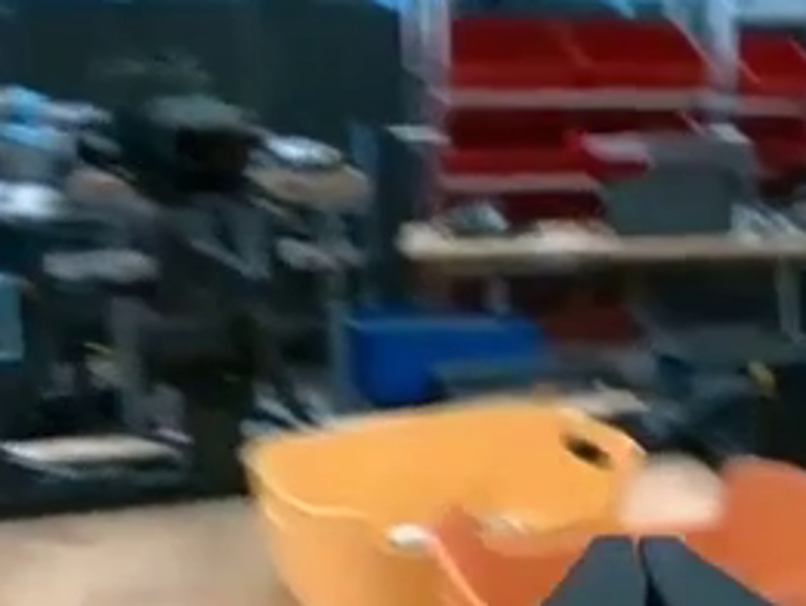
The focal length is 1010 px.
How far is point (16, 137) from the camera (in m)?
2.39
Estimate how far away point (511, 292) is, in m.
3.38
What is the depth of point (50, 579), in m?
0.59
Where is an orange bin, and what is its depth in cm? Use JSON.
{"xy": [801, 539], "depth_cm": 52.2}
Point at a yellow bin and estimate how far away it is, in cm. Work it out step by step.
Location: (507, 459)
Endpoints: (269, 553), (636, 465)
Size in the image = sqrt((636 - 269)^2 + (553 - 465)^2) = 377 px
True size: about 22.0 cm
Distance from the camera = focal length * true size / size in the image = 1010 * 22.0 / 377 = 58.9 cm
